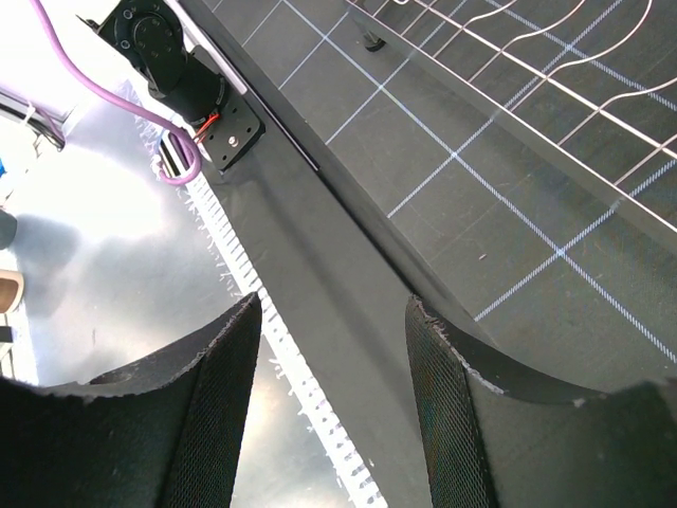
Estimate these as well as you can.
what is the distance from camera to the spot at [614, 206] minus the distance to the spot at [238, 318]
Use a full sentence.
In this image, the spot at [614, 206] is behind the spot at [238, 318] by roughly 14.1cm.
The spot at [388, 306] from the spot at [36, 120], distance? Use a full sentence.
The distance of the spot at [388, 306] from the spot at [36, 120] is about 68.5cm.
I want to know how far the spot at [273, 399] is from the camera. Tell me briefly.
Measured from the camera, the spot at [273, 399] is 35.1cm away.
From the camera, how far is the spot at [388, 306]? Answer in a sentence.
The camera's distance to the spot at [388, 306] comes out to 31.9cm.
As seen in the photo, which lies farther from the camera: the spot at [502, 255] or the spot at [50, 98]? Use a full sentence.
Checking the spot at [502, 255] against the spot at [50, 98], the farther from the camera turns out to be the spot at [50, 98].
what depth is the spot at [36, 120] at
Use a full sentence.
From the viewpoint of this photo, the spot at [36, 120] is 66.6cm away.
